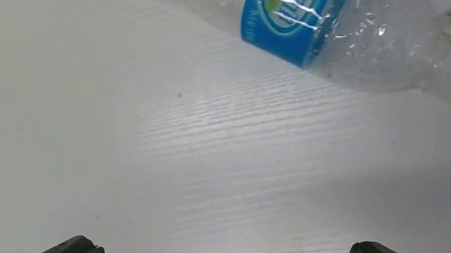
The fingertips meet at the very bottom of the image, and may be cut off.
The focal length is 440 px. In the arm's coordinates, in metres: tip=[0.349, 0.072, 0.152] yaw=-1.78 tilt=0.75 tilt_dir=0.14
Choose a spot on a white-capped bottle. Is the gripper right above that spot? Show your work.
White-capped bottle: pixel (321, 7)
Going straight down, the gripper lands at: (294, 184)
Gap right in the picture ≈ 0.019 m
Gap up in the picture ≈ 0.096 m
Picture right, in the arm's axes = (cos(yaw), sin(yaw)) = (cos(-1.78), sin(-1.78)) = (-0.208, -0.978)
Picture up, in the arm's axes = (-sin(yaw), cos(yaw)) = (0.978, -0.208)
Move = gap right * picture right + gap up * picture up = 0.019 * (-0.208, -0.978) + 0.096 * (0.978, -0.208) = (0.090, -0.039) m
Target = tip + move = (0.349, 0.072) + (0.090, -0.039) = (0.439, 0.033) m
Distance to move = sqrt(0.090^2 + (-0.039)^2) = 0.098 m
Lined up (within 0.02 m)? 0.098 >= 0.02, so no
